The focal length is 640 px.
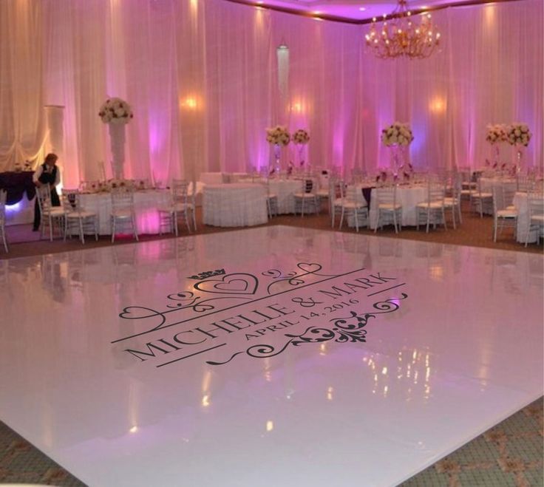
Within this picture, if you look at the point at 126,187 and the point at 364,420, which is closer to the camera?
the point at 364,420

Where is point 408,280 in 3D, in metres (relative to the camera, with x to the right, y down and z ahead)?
(1.43, 0.39, 6.72)

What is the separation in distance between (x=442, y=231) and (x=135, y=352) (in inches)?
283

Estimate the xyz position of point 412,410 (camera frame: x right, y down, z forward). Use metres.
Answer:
(0.76, 0.90, 3.46)

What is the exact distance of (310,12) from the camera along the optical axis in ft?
57.7

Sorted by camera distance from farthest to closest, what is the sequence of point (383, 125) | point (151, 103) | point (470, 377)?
1. point (383, 125)
2. point (151, 103)
3. point (470, 377)

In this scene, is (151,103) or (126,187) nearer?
(126,187)

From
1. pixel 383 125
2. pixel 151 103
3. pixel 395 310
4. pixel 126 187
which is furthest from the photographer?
pixel 383 125

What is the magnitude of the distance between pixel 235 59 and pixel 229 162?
8.39ft

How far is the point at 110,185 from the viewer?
1036 centimetres

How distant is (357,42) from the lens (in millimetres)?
19016

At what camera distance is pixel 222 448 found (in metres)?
3.06

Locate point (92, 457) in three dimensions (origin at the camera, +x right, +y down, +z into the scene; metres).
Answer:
(-0.84, 1.00, 3.00)

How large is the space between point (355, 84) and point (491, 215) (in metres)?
7.93

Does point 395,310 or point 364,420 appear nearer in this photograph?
point 364,420

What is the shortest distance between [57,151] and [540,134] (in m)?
11.1

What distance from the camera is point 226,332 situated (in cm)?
491

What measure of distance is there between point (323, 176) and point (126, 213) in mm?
5874

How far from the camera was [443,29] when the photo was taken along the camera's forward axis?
16.8 metres

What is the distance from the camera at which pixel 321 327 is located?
5020 mm

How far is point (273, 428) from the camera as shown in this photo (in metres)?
3.27

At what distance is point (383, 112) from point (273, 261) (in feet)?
39.0

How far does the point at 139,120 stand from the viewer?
14.3 meters
